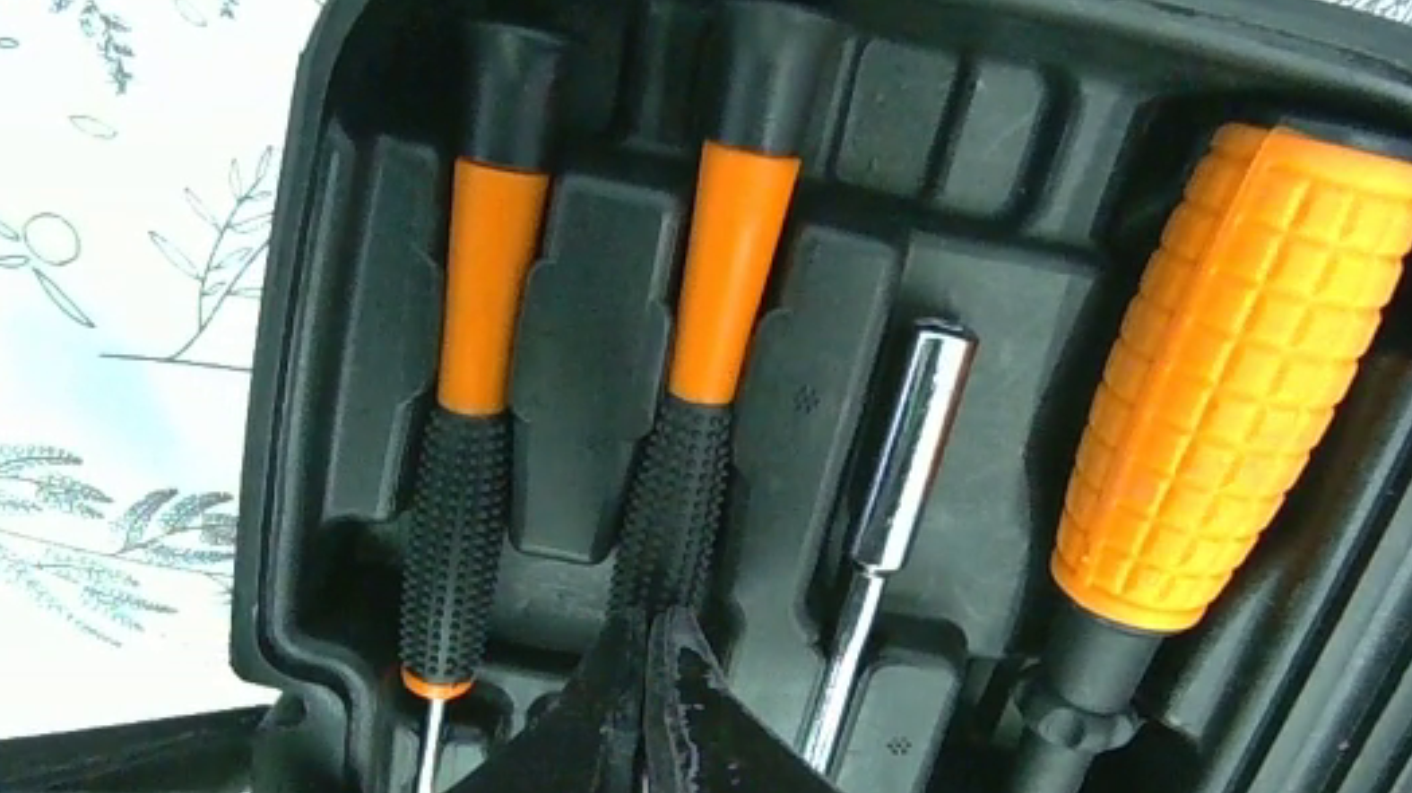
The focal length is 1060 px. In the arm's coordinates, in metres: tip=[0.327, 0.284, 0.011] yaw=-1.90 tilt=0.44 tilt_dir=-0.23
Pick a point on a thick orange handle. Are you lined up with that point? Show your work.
Thick orange handle: pixel (1273, 272)
Where the gripper would land: (656, 551)
Offset right in the picture ≈ 0.071 m
Offset up in the picture ≈ 0.054 m
Picture right, in the arm's axes = (cos(yaw), sin(yaw)) = (cos(-1.90), sin(-1.90)) = (-0.323, -0.946)
Picture up, in the arm's axes = (-sin(yaw), cos(yaw)) = (0.946, -0.323)
Move = offset right × picture right + offset up × picture up = 0.071 × (-0.323, -0.946) + 0.054 × (0.946, -0.323) = (0.028, -0.085) m
Goal = tip + move = (0.327, 0.284) + (0.028, -0.085) = (0.355, 0.199) m
Length of the move = √(0.028² + (-0.085)²) = 0.089 m
Lined up (within 0.02 m)? 0.089 ≥ 0.02, so no
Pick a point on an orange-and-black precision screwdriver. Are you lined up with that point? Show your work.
Orange-and-black precision screwdriver: pixel (461, 474)
Where the gripper would land: (656, 551)
Offset right in the picture ≈ -0.024 m
Offset up in the picture ≈ 0.024 m
Picture right, in the arm's axes = (cos(yaw), sin(yaw)) = (cos(-1.90), sin(-1.90)) = (-0.323, -0.946)
Picture up, in the arm's axes = (-sin(yaw), cos(yaw)) = (0.946, -0.323)
Move = offset right × picture right + offset up × picture up = -0.024 × (-0.323, -0.946) + 0.024 × (0.946, -0.323) = (0.030, 0.015) m
Goal = tip + move = (0.327, 0.284) + (0.030, 0.015) = (0.357, 0.299) m
Length of the move = √(0.030² + 0.015²) = 0.034 m
Lined up (within 0.02 m)? 0.034 ≥ 0.02, so no
